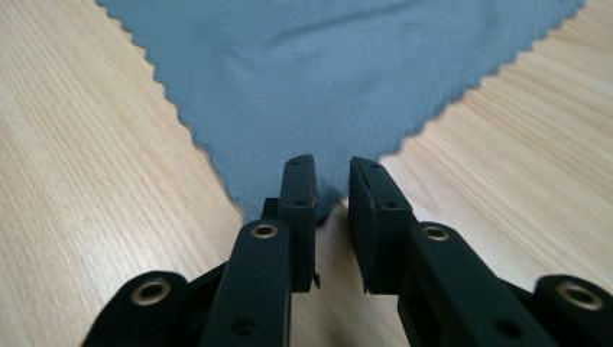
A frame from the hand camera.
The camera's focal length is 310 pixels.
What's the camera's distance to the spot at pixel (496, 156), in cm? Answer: I'd estimate 12.5 centimeters.
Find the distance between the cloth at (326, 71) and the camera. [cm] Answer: It's 14.5 centimeters away.
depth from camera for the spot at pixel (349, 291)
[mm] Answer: Maybe 101 millimeters.
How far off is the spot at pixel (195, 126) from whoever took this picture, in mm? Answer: About 130 millimeters.
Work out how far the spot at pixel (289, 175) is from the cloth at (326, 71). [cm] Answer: About 7.6 centimeters apart.
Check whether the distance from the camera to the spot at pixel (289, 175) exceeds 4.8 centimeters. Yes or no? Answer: Yes.
